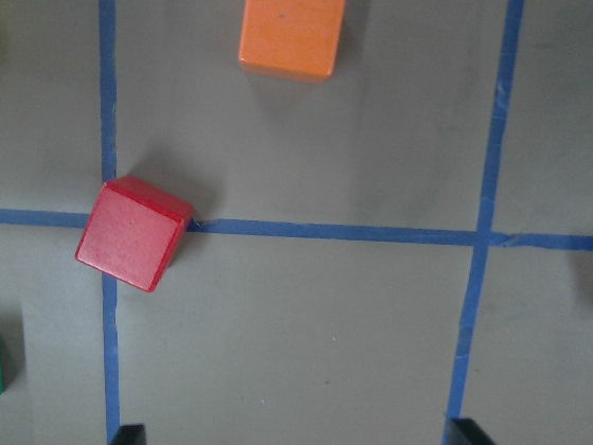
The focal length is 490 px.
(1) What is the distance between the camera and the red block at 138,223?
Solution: 27.5 cm
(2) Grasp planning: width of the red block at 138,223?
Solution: 5.0 cm
